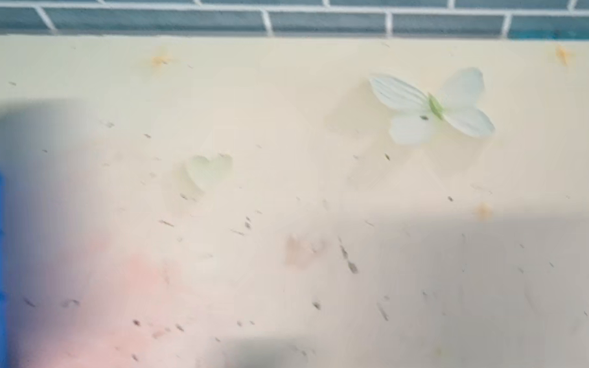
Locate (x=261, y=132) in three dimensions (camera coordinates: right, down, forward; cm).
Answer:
(-2.3, -4.1, 38.7)

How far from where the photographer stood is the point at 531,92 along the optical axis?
36.6cm

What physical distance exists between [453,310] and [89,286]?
0.237m

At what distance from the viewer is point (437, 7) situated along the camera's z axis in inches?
16.37

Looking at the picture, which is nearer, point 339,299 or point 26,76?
point 339,299

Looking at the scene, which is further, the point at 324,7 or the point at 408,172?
the point at 324,7

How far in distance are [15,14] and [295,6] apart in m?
0.286

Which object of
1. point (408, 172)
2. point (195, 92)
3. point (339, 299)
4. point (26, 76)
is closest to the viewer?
point (339, 299)

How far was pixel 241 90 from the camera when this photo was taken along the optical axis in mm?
421

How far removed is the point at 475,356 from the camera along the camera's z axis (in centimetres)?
25.3

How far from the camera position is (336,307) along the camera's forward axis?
11.35 inches

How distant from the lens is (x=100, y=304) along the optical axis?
0.318 meters

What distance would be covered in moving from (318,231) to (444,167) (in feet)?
0.367

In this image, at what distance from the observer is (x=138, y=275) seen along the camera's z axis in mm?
325

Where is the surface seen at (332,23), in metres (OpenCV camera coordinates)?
(0.043, -0.155, 0.453)

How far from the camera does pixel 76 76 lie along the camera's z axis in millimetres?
461

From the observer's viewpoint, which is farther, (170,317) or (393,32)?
(393,32)

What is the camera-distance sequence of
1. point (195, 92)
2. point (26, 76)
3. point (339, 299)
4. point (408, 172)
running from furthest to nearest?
point (26, 76), point (195, 92), point (408, 172), point (339, 299)

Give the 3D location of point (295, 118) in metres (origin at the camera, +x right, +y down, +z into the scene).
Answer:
(0.005, -0.053, 0.391)

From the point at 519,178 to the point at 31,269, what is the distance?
350 millimetres

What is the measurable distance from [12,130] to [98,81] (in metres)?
0.074

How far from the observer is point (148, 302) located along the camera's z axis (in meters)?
0.312

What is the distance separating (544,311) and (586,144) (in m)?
0.157
